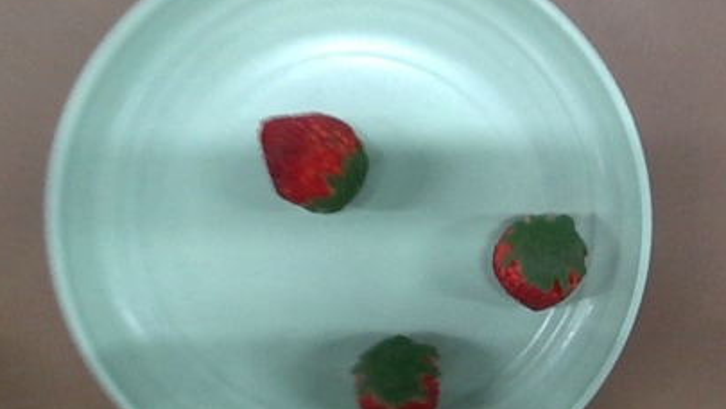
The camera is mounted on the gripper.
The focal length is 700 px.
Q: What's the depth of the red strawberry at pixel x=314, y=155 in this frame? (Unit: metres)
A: The photo places the red strawberry at pixel x=314, y=155 at a depth of 0.219 meters.
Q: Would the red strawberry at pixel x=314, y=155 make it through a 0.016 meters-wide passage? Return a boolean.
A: False
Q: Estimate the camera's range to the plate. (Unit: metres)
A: The plate has a depth from the camera of 0.251 meters.
